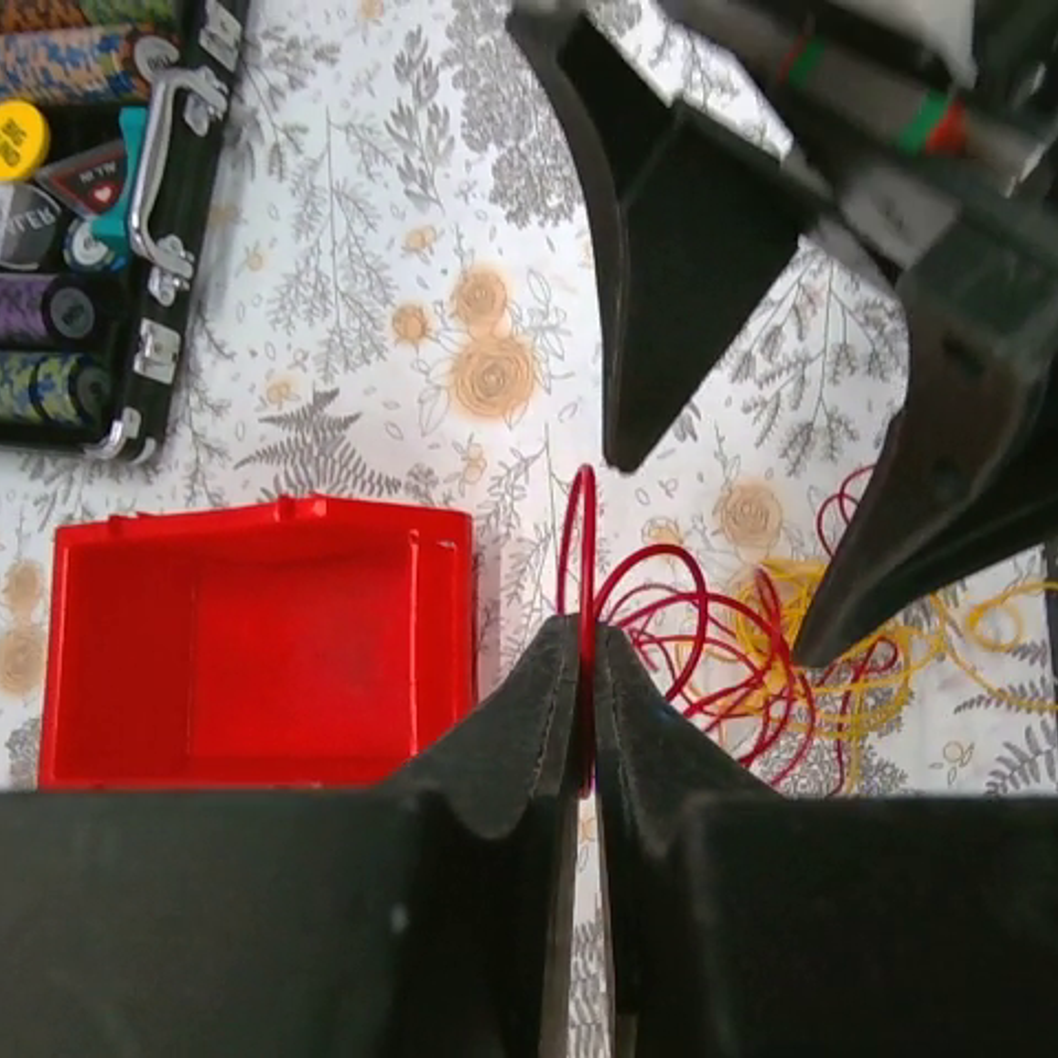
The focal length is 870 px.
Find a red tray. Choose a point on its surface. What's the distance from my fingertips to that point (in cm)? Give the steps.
Where the fingertips would meet: pixel (587, 641), depth: about 14.9 cm
Red tray: pixel (276, 644), depth: about 42.8 cm
Forward = object depth - fingertip depth = 42.8 - 14.9 = 27.9 cm
Right of the fingertips: about -15.7 cm
Down from the fingertips: about 3.6 cm
Total distance = sqrt(forward^2 + right^2 + down^2) = sqrt(27.9^2 + (-15.7)^2 + 3.6^2) = 32.2 cm
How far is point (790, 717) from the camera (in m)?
0.358
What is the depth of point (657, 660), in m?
0.377
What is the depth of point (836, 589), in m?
0.182
